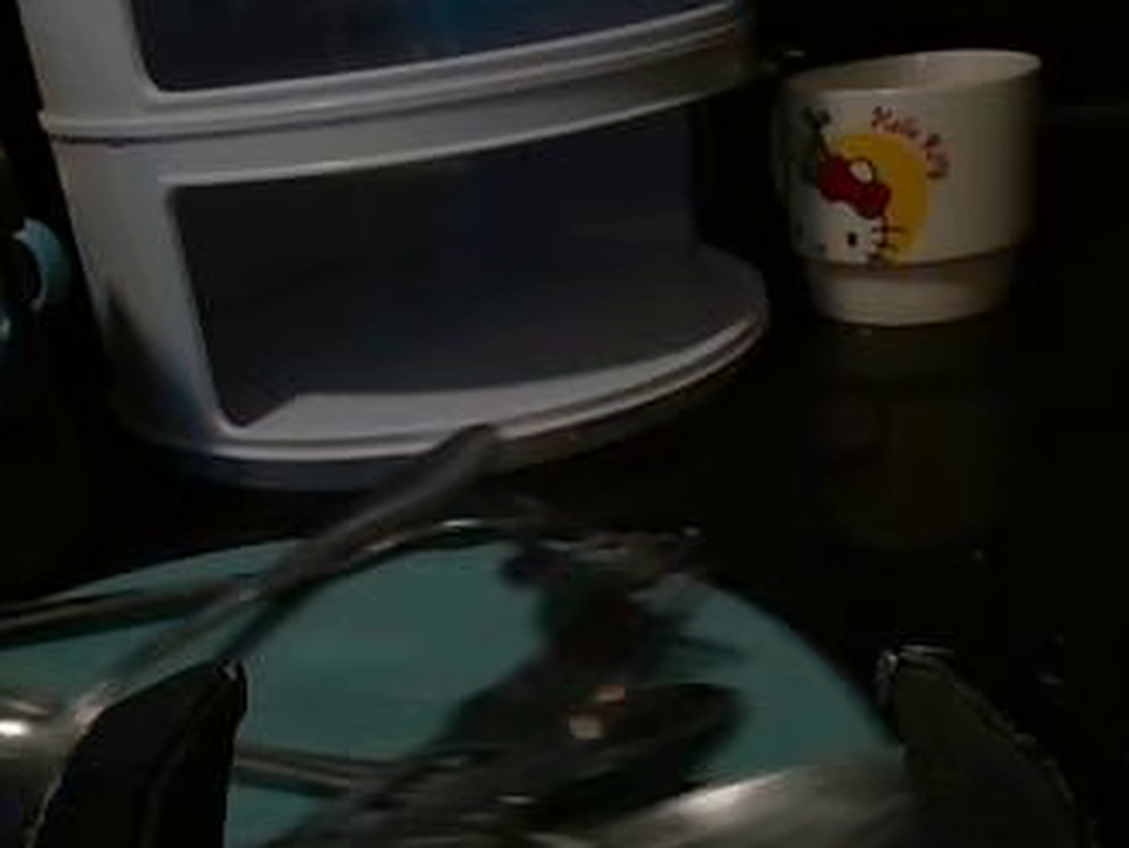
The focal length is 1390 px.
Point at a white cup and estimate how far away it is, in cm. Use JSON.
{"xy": [907, 156], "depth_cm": 45.6}
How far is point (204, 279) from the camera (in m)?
0.43
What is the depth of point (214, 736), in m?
0.10
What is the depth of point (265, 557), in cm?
35.8
